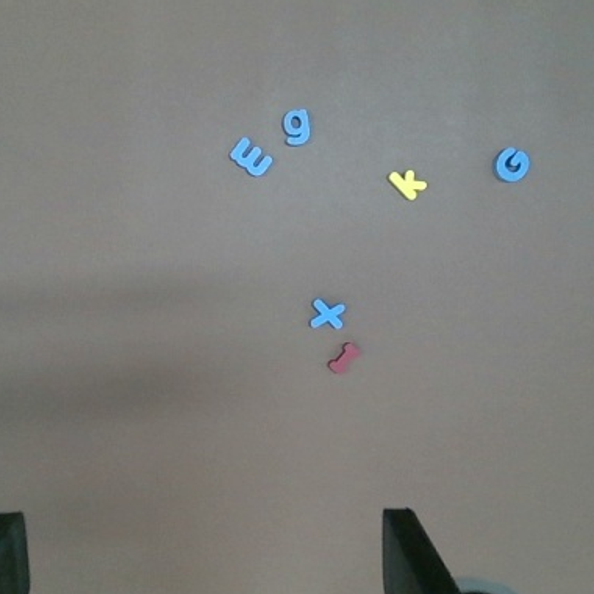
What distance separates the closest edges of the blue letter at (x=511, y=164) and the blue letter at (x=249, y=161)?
roughly 22cm
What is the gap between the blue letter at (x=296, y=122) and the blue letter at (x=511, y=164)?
roughly 18cm
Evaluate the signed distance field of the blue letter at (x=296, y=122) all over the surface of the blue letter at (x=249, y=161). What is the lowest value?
roughly 2cm
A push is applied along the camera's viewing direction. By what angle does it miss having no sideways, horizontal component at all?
roughly 10 degrees
